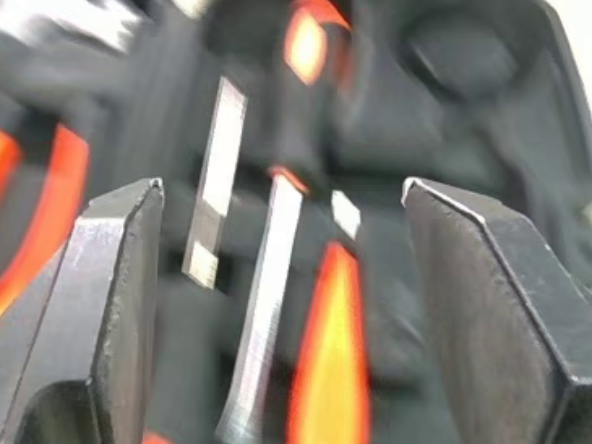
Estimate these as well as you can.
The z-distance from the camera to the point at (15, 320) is 6.8 cm.
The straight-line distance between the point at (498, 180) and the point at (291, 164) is 7.2 cm.
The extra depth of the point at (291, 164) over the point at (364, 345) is 2.9 cm.
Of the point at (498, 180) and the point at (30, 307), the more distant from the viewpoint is the point at (498, 180).
